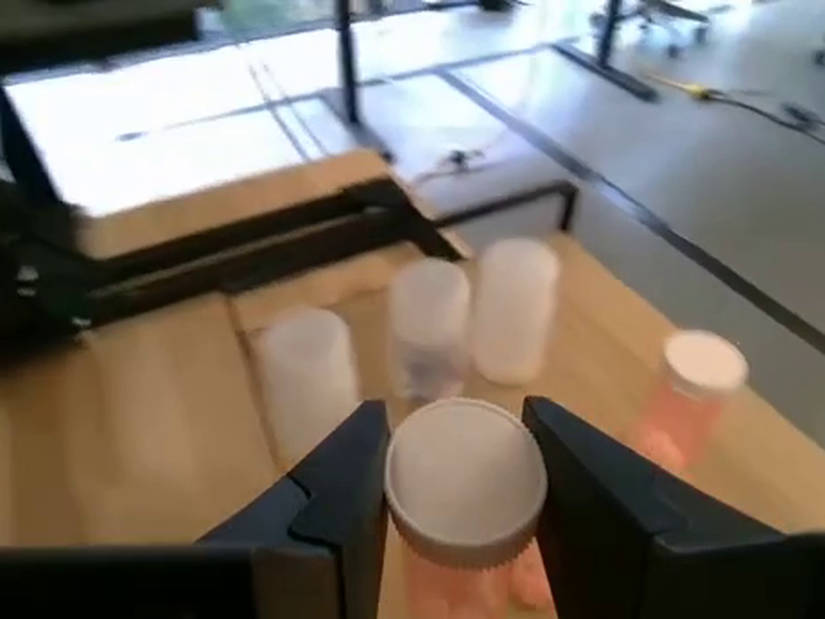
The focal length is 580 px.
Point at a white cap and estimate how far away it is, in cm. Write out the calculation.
Position in the image: (465, 470)
Opposite edges: (465, 399), (465, 569)
Size in pixels = 569 - 399 = 170 px
Physical size ≈ 2.7 cm
Depth = focal length * physical size / size in pixels = 580 * 2.7 / 170 = 9.2 cm
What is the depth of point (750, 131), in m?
2.49
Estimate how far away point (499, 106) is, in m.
2.70
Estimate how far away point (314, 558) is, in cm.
5.1
